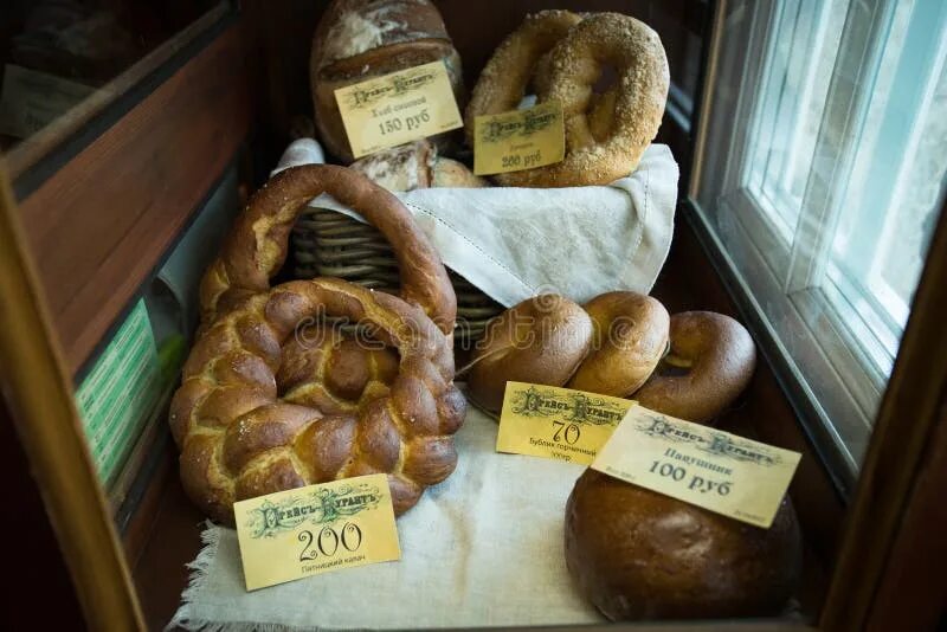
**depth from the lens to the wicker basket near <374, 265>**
33.9 inches

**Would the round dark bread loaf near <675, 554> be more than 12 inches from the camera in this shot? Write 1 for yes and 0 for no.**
1

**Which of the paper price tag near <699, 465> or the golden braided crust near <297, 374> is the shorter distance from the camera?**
the paper price tag

